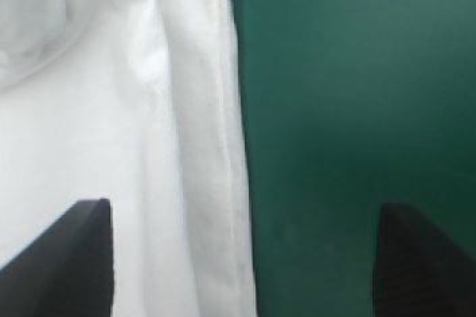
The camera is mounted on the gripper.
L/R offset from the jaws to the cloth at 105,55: Left: 44 mm
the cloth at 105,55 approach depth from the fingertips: 98 mm
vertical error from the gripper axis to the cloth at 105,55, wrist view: Up: 4 mm
